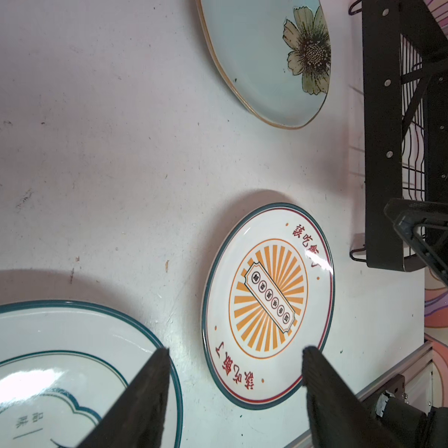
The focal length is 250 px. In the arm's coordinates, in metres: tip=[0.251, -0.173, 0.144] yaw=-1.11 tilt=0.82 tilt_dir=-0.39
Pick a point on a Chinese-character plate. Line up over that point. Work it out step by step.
Chinese-character plate: pixel (268, 302)
Spot straight below the gripper: (131, 294)
Gap right in the picture ≈ 0.147 m
Gap up in the picture ≈ -0.030 m
Picture right, in the arm's axes = (cos(yaw), sin(yaw)) = (cos(-1.11), sin(-1.11)) = (0.445, -0.896)
Picture up, in the arm's axes = (-sin(yaw), cos(yaw)) = (0.896, 0.445)
Move = gap right * picture right + gap up * picture up = 0.147 * (0.445, -0.896) + (-0.030) * (0.896, 0.445) = (0.039, -0.145) m
Target = tip + move = (0.251, -0.173) + (0.039, -0.145) = (0.290, -0.318) m
Distance to move = sqrt(0.039^2 + (-0.145)^2) = 0.150 m
Lined up before the move (within 0.02 m)? 0.150 >= 0.02, so no
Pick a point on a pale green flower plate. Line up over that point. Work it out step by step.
Pale green flower plate: pixel (268, 39)
Spot straight below the gripper: (131, 294)
Gap right in the picture ≈ 0.143 m
Gap up in the picture ≈ 0.250 m
Picture right, in the arm's axes = (cos(yaw), sin(yaw)) = (cos(-1.11), sin(-1.11)) = (0.445, -0.896)
Picture up, in the arm's axes = (-sin(yaw), cos(yaw)) = (0.896, 0.445)
Move = gap right * picture right + gap up * picture up = 0.143 * (0.445, -0.896) + 0.250 * (0.896, 0.445) = (0.288, -0.017) m
Target = tip + move = (0.251, -0.173) + (0.288, -0.017) = (0.539, -0.190) m
Distance to move = sqrt(0.288^2 + (-0.017)^2) = 0.289 m
Lined up before the move (within 0.02 m)? 0.289 >= 0.02, so no
